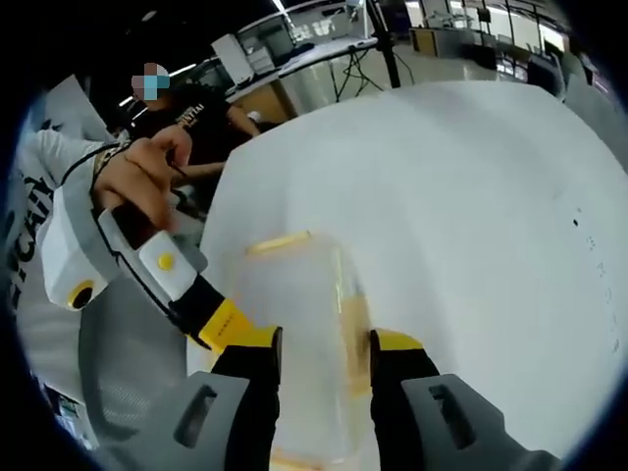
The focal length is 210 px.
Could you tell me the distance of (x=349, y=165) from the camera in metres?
0.302

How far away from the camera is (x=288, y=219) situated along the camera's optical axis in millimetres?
284

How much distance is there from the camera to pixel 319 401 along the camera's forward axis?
0.496 feet

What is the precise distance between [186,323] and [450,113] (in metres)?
0.490

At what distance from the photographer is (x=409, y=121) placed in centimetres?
32.2

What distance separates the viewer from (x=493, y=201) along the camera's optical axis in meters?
0.189

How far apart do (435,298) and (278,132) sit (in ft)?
1.620

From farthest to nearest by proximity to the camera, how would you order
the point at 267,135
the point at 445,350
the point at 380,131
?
the point at 267,135 > the point at 380,131 > the point at 445,350

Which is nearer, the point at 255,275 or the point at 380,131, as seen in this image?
the point at 255,275

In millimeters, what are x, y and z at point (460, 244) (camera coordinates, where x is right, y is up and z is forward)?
(143, -6, 183)

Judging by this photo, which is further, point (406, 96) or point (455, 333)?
point (406, 96)

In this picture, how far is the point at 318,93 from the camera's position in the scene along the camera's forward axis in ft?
5.943

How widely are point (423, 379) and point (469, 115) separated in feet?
1.496

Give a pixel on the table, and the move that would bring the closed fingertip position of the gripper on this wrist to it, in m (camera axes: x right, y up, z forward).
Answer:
(471,196), offset (0.170, 0.107, 0.076)

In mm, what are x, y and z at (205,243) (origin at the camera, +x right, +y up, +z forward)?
(-213, -8, 335)

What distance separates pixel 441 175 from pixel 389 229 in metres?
0.112

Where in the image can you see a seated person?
(196, 108)

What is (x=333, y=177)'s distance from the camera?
30.0 cm

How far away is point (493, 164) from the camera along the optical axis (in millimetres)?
212
